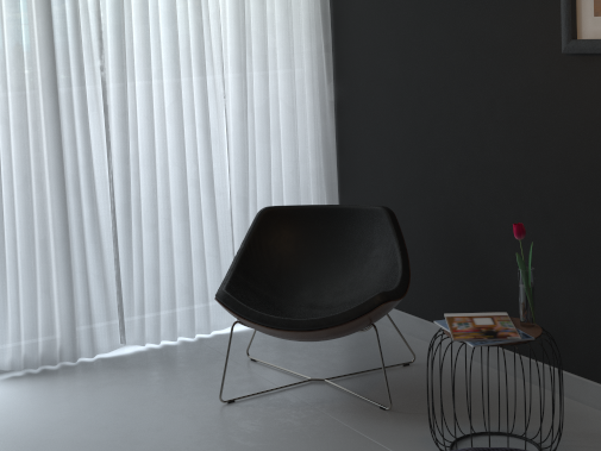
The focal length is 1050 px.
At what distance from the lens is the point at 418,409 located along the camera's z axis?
4135 millimetres

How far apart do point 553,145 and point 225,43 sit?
1.70m

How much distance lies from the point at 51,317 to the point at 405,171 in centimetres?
175

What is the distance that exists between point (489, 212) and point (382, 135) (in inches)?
31.4

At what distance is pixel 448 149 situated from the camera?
463 centimetres

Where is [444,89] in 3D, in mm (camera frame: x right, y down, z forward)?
(624, -591, 4588)

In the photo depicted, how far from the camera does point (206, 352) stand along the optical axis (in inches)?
194

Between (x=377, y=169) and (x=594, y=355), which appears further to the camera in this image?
(x=377, y=169)

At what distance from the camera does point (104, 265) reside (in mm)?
4850

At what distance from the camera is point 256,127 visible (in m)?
5.19

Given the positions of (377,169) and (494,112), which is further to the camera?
(377,169)

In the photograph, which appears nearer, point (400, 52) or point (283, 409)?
point (283, 409)

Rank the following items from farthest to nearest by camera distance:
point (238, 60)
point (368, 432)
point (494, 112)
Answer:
point (238, 60)
point (494, 112)
point (368, 432)

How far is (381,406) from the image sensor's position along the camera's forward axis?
4157 mm

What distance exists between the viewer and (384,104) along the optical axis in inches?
196

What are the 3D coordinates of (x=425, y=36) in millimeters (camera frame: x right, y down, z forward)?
(551, -836, 4643)

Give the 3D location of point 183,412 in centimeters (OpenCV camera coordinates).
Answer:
(-46, 74, 419)

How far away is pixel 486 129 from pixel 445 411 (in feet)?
3.81

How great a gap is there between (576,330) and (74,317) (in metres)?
2.18

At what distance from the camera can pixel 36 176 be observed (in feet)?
15.2

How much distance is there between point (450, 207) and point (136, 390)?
5.16 ft

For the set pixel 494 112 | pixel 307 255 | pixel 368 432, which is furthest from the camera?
pixel 307 255

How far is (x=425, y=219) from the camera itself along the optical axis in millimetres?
4842
